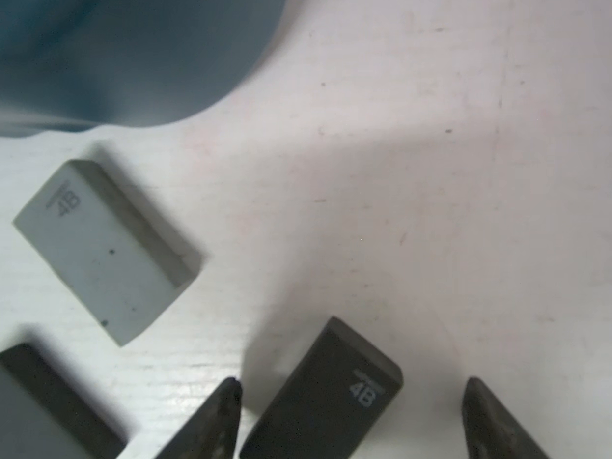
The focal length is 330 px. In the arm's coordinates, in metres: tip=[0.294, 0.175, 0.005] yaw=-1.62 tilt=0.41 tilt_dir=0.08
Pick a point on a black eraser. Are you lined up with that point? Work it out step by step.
Black eraser: pixel (340, 388)
Going straight down, the gripper lands at: (347, 398)
Offset right in the image ≈ -0.002 m
Offset up in the image ≈ 0.006 m
Image right, in the arm's axes = (cos(yaw), sin(yaw)) = (cos(-1.62), sin(-1.62)) = (-0.049, -0.999)
Image up, in the arm's axes = (-sin(yaw), cos(yaw)) = (0.999, -0.049)
Move = offset right × image right + offset up × image up = -0.002 × (-0.049, -0.999) + 0.006 × (0.999, -0.049) = (0.006, 0.002) m
Goal = tip + move = (0.294, 0.175) + (0.006, 0.002) = (0.300, 0.177) m
Distance to move = √(0.006² + 0.002²) = 0.006 m
Lined up (within 0.02 m)? 0.006 < 0.02, so yes
